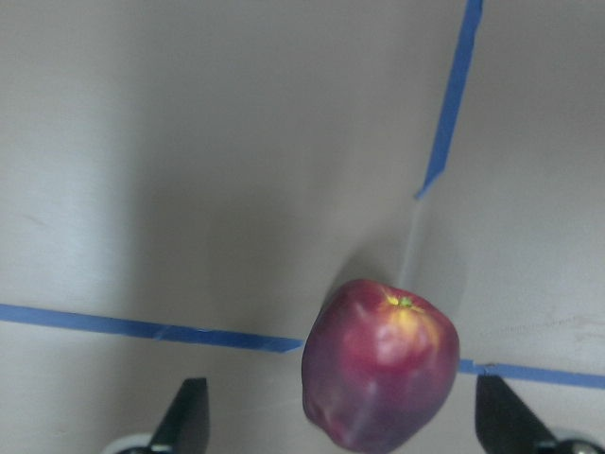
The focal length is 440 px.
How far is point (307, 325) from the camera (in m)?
0.263
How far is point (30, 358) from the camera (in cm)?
25.1
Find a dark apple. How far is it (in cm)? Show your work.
Position in the image: (381, 355)
Edges: (306, 341), (445, 397)
Apparent span = sqrt((445 - 306)**2 + (397 - 341)**2) = 150 px
True span ~ 8.0 cm
Distance from the camera = focal length * true span / apparent span = 440 * 8.0 / 150 = 23.5 cm
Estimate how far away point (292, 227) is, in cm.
24.8
